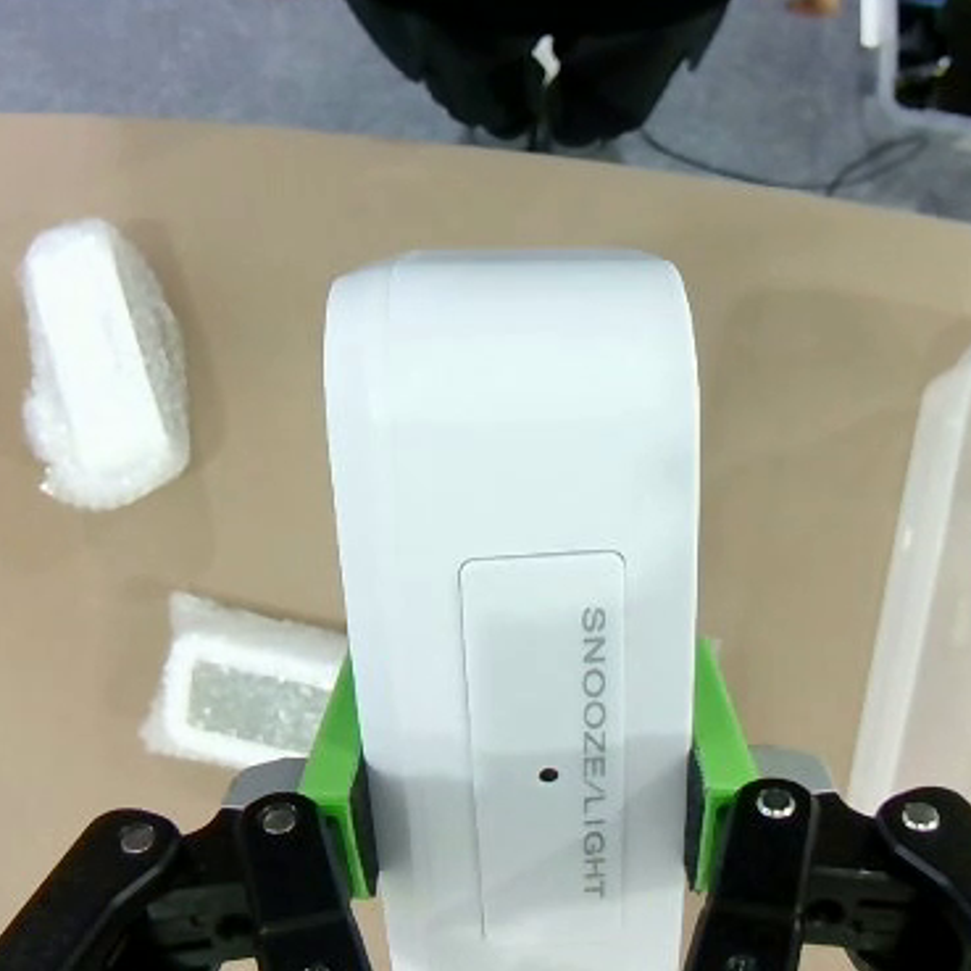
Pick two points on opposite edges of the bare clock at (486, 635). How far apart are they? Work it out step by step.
True size ≈ 4.1 cm
Endpoints: (351, 635), (693, 635)
Size in the image = 693 - 351 = 342 px
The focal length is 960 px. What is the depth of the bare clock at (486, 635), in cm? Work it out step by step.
Depth = focal length * true size / size in the image = 960 * 4.1 / 342 = 11.5 cm
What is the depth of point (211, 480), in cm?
55.3
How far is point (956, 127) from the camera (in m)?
1.255
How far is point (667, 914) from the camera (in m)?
0.123
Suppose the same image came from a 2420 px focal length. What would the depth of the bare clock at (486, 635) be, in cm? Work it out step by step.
Depth = focal length * true size / size in the image = 2420 * 4.1 / 342 = 29.0 cm
